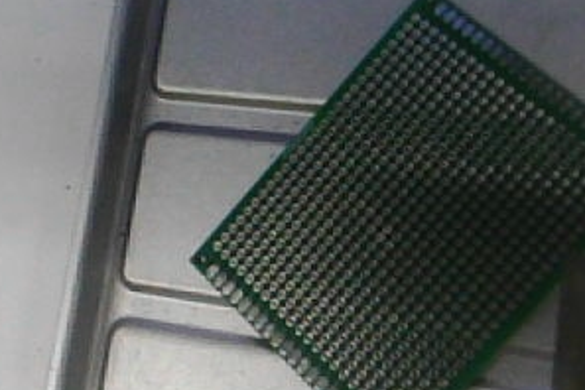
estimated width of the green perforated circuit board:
3.2in
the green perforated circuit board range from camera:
8.0in
